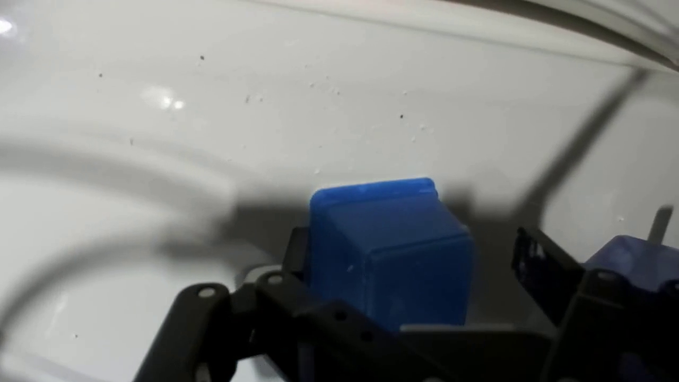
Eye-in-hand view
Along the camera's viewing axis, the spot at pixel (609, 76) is 21.3 cm out.
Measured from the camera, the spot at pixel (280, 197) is 16.2 cm away.
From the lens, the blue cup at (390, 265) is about 13.3 cm away.
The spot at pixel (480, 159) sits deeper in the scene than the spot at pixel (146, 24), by 6.7 cm.
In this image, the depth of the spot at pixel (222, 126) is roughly 14.6 cm.
